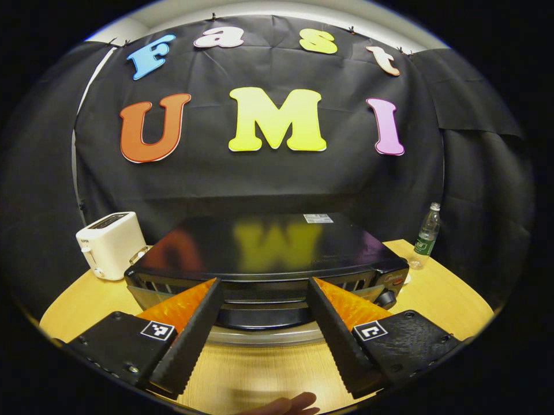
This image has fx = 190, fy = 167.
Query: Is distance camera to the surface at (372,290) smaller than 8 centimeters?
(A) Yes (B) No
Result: (B) No
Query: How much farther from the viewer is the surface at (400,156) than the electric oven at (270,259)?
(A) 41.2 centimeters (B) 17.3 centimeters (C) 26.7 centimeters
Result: (A) 41.2 centimeters
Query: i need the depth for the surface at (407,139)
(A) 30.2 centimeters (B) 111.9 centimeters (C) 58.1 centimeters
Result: (C) 58.1 centimeters
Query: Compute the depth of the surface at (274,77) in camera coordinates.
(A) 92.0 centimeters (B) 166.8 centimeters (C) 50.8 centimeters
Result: (C) 50.8 centimeters
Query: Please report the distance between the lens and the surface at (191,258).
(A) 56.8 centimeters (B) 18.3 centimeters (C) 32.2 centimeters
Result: (B) 18.3 centimeters
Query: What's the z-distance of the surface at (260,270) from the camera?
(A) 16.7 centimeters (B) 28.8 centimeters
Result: (A) 16.7 centimeters
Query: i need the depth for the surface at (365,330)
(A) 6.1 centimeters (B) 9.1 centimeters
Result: (A) 6.1 centimeters
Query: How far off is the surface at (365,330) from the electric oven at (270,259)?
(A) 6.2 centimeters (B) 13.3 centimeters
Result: (B) 13.3 centimeters
